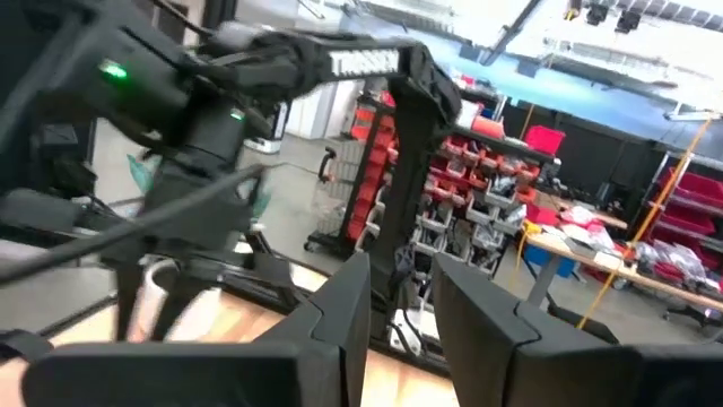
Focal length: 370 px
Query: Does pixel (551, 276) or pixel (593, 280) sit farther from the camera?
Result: Pixel (593, 280).
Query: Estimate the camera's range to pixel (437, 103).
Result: Approx. 45 cm.
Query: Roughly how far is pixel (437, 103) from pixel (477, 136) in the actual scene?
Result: Approx. 166 cm.
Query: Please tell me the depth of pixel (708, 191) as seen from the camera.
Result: Approx. 380 cm.
